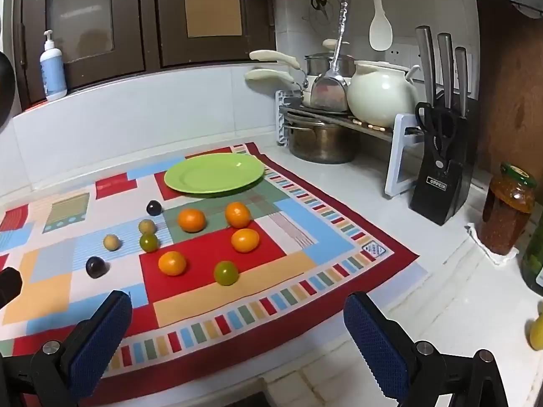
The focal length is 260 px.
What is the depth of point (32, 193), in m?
0.52
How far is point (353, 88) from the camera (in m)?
0.44
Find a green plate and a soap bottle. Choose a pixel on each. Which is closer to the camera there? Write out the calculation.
Green plate: pixel (218, 172), depth ≈ 59.1 cm
Soap bottle: pixel (51, 58), depth ≈ 40.7 cm
Depths: 40.7 < 59.1
Closer: soap bottle
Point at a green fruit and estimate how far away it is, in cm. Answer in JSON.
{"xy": [225, 274], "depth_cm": 29.5}
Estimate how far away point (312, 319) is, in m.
0.25
